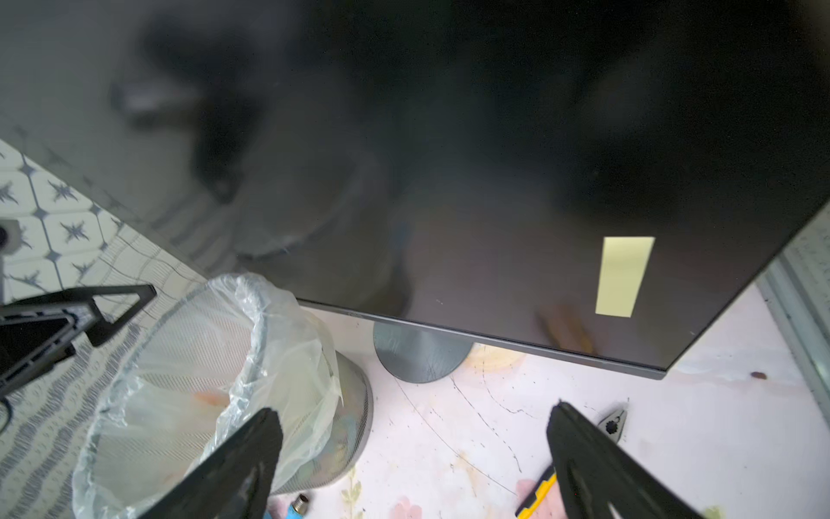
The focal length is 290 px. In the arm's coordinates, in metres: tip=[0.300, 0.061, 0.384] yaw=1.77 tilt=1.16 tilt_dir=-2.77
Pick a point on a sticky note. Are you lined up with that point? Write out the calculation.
Sticky note: at (624, 277)
Where the gripper would land if lowered straight down: (520, 477)
Offset right in the image ~ 0.098 m
Offset up in the image ~ 0.072 m
Image right, in the arm's axes = (cos(yaw), sin(yaw)) = (cos(1.77), sin(1.77)) = (-0.198, 0.980)
Image up, in the arm's axes = (-sin(yaw), cos(yaw)) = (-0.980, -0.198)
Move = offset right * image right + offset up * image up = 0.098 * (-0.198, 0.980) + 0.072 * (-0.980, -0.198) = (-0.090, 0.082) m
New position = tip + move = (0.300, 0.061) + (-0.090, 0.082) = (0.210, 0.143) m
Length of the move = sqrt((-0.090)**2 + 0.082**2) = 0.122 m
Lined up (within 0.02 m)? 0.122 >= 0.02, so no
